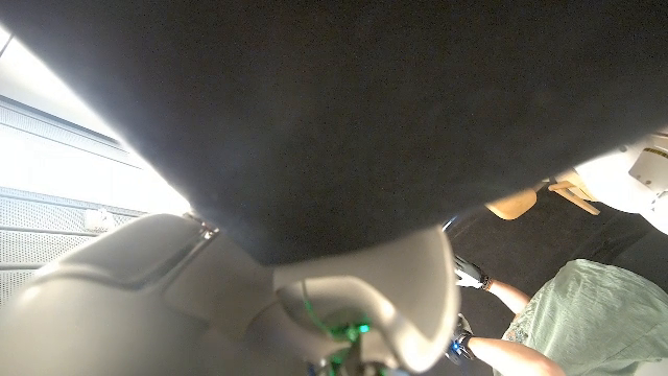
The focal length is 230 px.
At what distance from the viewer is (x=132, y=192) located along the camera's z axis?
4.766ft

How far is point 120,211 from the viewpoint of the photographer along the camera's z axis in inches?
50.83

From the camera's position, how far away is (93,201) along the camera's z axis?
1.24 metres

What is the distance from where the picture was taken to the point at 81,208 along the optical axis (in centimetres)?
117.2

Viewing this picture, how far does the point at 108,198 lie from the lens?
1.31 meters

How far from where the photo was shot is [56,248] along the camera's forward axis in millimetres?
977

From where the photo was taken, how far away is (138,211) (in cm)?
128.8

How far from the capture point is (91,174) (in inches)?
52.45
